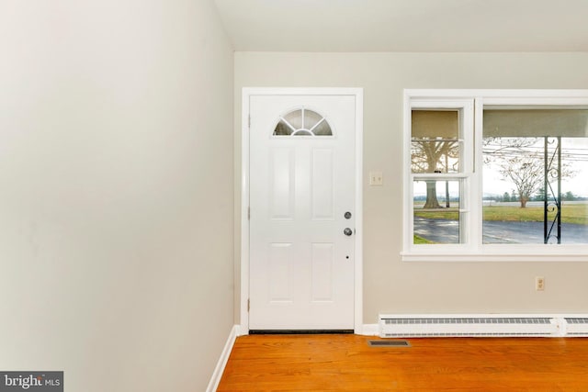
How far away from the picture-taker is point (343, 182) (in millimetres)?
2416

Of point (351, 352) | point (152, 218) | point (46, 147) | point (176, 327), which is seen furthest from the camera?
point (351, 352)

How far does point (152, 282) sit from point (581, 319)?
3.30m

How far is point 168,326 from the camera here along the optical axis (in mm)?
1193

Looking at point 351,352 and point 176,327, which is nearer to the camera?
point 176,327

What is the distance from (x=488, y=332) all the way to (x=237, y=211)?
2.31 m

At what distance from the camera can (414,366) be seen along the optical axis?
2.00 metres

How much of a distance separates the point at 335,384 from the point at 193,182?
154 cm

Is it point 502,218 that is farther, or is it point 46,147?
point 502,218

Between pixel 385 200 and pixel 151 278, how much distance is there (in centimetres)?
191

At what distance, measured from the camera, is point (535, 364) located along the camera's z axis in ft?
6.63

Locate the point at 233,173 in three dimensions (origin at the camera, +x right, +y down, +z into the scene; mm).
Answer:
(-506, -193, 2408)

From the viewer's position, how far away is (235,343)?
7.57ft

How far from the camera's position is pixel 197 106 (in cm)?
154

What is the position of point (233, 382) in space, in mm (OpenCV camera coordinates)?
(-389, 1206, 1851)

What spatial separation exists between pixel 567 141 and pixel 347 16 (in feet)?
7.42

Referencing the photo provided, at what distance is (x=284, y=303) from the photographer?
2.45m

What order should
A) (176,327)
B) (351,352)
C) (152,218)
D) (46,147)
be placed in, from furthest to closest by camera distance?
1. (351,352)
2. (176,327)
3. (152,218)
4. (46,147)

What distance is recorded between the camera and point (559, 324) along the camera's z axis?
7.82 ft

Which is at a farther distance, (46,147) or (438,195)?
(438,195)

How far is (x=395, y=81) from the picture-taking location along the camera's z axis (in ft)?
7.91

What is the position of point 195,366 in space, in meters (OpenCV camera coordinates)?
(-0.51, 0.88, 1.47)

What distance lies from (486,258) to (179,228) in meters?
2.46
